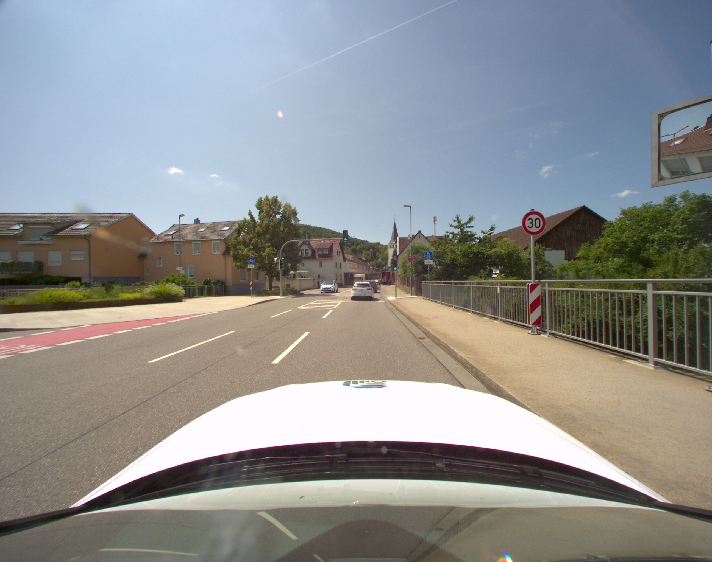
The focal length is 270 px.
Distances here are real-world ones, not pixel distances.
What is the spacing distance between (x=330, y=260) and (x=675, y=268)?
54.8 m

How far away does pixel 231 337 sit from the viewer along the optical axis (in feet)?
23.8

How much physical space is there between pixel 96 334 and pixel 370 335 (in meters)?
7.89

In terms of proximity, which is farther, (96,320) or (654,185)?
(96,320)

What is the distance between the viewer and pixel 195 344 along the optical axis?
21.5ft

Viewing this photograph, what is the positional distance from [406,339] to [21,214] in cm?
4962

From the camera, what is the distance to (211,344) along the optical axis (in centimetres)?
645

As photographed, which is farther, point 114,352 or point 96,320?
point 96,320

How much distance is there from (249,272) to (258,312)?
2373 cm

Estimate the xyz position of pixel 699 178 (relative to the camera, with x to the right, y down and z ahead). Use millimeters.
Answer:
(3953, -1161, 3110)

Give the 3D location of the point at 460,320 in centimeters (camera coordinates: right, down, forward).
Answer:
(339, 137, 904)

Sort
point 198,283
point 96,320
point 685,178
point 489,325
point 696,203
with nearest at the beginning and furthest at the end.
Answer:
point 685,178, point 489,325, point 96,320, point 696,203, point 198,283

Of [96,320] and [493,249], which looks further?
[493,249]

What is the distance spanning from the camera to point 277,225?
91.6ft

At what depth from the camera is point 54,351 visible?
591cm

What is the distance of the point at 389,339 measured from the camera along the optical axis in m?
6.90

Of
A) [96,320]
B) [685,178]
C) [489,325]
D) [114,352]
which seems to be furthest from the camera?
[96,320]

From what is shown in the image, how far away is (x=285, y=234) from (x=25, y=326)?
21090 mm

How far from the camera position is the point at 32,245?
1127 inches

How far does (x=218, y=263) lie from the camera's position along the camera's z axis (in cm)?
3187

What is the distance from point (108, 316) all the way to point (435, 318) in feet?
43.9

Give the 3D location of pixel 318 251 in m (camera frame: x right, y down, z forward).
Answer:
(-10.24, -6.65, 63.76)

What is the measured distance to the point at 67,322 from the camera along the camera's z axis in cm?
975
